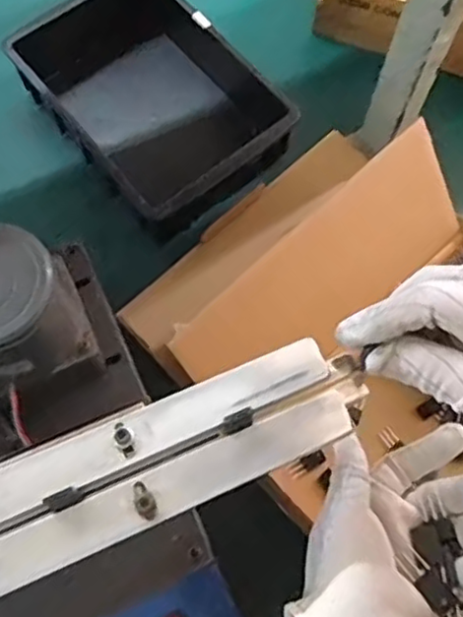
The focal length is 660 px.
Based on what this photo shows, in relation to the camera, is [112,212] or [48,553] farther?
[112,212]

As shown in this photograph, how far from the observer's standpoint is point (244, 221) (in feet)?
2.296

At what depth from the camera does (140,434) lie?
0.345m

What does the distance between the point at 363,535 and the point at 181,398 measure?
0.438 feet

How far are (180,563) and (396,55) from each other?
20.17 inches

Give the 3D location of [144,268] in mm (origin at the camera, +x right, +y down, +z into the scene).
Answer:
(-98, -45, 737)

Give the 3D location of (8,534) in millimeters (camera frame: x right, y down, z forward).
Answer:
(-110, 111, 330)

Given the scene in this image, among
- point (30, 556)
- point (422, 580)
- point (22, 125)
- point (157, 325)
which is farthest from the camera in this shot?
point (22, 125)

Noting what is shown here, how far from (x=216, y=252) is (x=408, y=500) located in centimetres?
35.0

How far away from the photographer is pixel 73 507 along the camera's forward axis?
335 mm

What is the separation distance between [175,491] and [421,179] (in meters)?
0.446

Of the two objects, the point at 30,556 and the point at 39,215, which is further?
the point at 39,215

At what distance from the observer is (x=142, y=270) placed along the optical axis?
73.7 centimetres

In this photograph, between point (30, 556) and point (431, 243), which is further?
point (431, 243)

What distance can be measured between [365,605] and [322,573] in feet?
0.089

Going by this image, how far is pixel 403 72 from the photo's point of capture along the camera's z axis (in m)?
0.667

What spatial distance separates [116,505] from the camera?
0.334m

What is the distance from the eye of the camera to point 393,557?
0.394 metres

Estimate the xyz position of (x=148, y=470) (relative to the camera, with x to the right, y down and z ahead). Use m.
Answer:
(-0.042, 0.082, 0.341)

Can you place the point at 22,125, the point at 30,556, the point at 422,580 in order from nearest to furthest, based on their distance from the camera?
the point at 30,556
the point at 422,580
the point at 22,125

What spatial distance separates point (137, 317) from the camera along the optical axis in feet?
2.240

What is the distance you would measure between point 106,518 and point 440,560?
0.204 metres

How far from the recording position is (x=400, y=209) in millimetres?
668
